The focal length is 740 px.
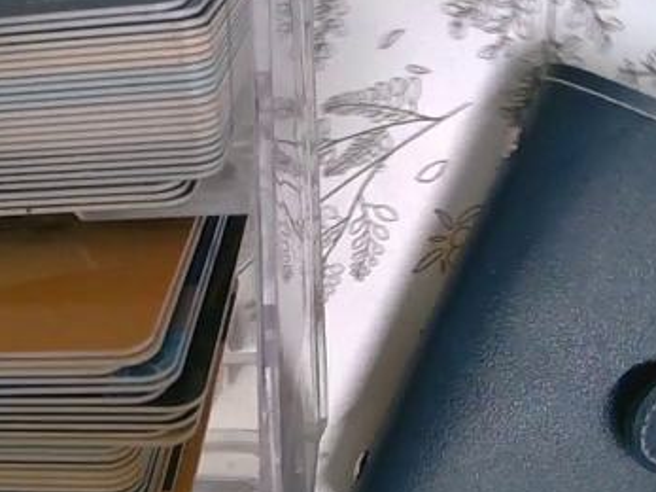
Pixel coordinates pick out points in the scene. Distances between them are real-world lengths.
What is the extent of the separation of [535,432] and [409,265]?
0.041 m

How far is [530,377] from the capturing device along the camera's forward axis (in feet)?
0.472

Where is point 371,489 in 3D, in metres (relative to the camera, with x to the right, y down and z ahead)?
(0.009, 0.050, 0.150)

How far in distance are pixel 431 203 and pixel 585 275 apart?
3.3cm

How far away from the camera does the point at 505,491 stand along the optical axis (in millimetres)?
148

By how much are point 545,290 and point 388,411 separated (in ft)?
0.130

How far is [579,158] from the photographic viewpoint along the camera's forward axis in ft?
0.453

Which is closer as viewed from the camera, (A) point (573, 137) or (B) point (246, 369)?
(A) point (573, 137)

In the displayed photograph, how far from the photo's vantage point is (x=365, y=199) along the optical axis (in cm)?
15.4

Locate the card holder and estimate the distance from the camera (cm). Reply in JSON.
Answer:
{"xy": [594, 349], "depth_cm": 14.3}

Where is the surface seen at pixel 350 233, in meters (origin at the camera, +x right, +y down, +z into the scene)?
(0.004, -0.002, 0.155)

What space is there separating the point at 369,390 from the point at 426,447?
0.021 m

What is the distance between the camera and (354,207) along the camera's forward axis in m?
0.154

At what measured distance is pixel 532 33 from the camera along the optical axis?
149 millimetres

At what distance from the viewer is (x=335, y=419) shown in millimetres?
163

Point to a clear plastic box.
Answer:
(288, 216)

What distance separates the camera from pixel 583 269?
141mm
